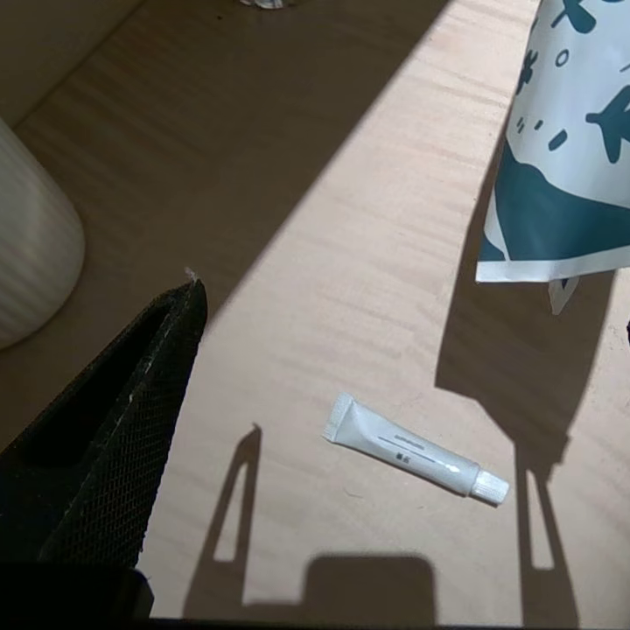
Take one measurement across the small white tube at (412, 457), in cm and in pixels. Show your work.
Actual size ≈ 7.3 cm
Opposite edges: (329, 413), (499, 504)
Size in the image = √((499 − 329)² + (504 − 413)²) = 193 px
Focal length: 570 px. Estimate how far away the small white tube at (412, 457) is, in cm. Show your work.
Depth = focal length × actual size ÷ size in the image = 570 × 7.3 ÷ 193 = 21.6 cm
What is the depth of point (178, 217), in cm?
26.4
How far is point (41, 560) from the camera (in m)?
0.06
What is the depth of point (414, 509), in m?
0.22
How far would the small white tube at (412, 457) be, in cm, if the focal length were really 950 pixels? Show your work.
Depth = focal length × actual size ÷ size in the image = 950 × 7.3 ÷ 193 = 35.9 cm
